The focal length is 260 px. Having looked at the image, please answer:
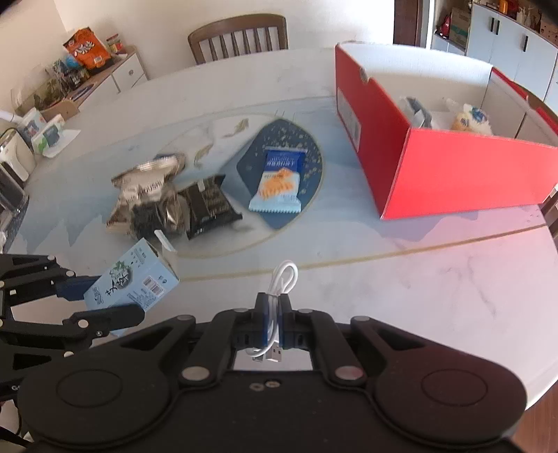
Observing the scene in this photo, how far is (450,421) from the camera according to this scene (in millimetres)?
34

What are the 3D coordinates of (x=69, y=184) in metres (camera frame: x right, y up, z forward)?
(-0.373, 0.100, 0.359)

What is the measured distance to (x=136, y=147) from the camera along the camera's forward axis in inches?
14.53

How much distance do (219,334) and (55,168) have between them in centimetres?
60.3

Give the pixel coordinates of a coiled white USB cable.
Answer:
(284, 279)

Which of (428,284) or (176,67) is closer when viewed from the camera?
(428,284)

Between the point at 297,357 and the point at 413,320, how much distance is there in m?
0.099

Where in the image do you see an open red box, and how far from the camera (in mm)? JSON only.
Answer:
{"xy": [436, 174], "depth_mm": 179}

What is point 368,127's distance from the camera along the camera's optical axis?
225 millimetres

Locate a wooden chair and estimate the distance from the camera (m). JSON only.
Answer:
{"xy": [239, 23], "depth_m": 0.843}

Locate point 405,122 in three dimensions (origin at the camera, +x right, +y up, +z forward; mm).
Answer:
(90, 79, 147)

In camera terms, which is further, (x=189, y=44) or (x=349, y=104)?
(x=189, y=44)

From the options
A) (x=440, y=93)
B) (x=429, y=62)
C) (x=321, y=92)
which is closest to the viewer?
(x=429, y=62)

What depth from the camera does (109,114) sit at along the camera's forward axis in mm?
485

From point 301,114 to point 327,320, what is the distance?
0.333 m

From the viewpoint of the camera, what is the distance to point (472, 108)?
0.835ft

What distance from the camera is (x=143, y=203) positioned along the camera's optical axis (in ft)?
0.764

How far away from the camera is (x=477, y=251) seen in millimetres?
201

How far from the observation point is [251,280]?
221mm

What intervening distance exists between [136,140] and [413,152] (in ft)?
1.372
